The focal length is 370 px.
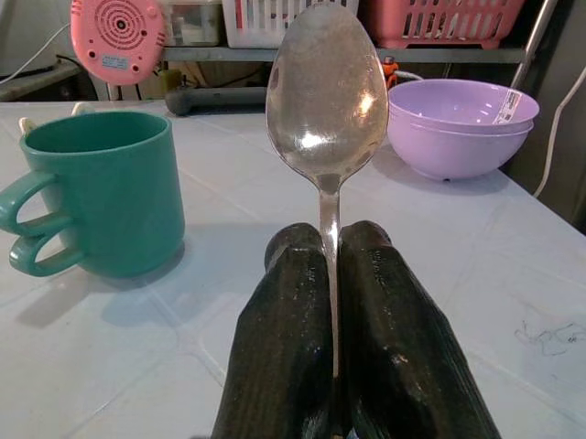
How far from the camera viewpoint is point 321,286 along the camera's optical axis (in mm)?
68

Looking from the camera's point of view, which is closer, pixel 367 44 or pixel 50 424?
pixel 367 44

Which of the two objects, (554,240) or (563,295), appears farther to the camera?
(554,240)

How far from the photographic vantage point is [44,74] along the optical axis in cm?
81.6

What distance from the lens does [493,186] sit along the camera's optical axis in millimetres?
372

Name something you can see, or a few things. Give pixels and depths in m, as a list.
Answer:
- spoon (326, 101): 0.120 m

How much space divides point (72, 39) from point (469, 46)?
24.65 inches

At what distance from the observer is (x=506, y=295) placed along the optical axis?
0.24 m

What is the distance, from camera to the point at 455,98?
1.381 ft

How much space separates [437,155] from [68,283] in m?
0.32

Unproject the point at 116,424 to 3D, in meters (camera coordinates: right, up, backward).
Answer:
(-0.076, -0.092, -0.161)

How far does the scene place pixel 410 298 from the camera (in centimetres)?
6.4

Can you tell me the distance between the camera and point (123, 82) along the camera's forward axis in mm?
578

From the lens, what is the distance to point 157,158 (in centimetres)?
20.4

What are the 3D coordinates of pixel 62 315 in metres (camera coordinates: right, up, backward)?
(-0.133, -0.059, -0.214)

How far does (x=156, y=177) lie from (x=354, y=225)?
14.8 centimetres

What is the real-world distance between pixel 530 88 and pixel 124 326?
0.72 metres

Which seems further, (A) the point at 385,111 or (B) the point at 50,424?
(B) the point at 50,424
